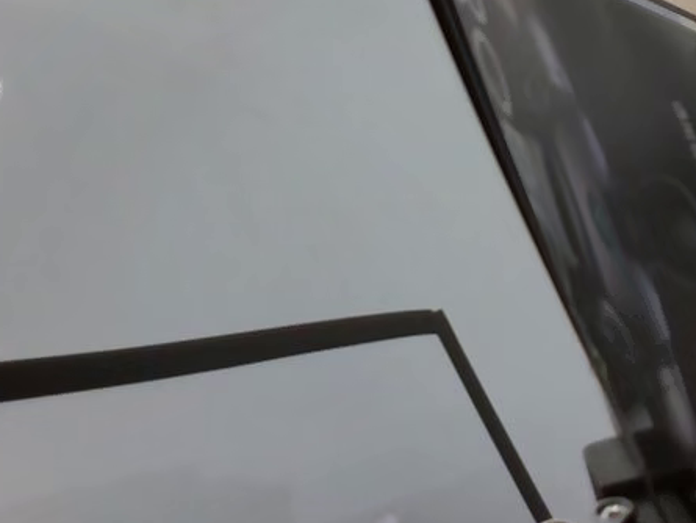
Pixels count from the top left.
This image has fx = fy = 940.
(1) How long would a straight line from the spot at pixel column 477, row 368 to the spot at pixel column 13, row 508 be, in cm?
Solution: Around 27.9 cm
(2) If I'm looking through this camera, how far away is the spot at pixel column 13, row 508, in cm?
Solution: Around 30.9 cm
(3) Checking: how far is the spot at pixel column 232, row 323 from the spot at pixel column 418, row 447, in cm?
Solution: Around 11.1 cm
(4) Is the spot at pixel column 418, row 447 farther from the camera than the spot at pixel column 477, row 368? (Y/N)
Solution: N
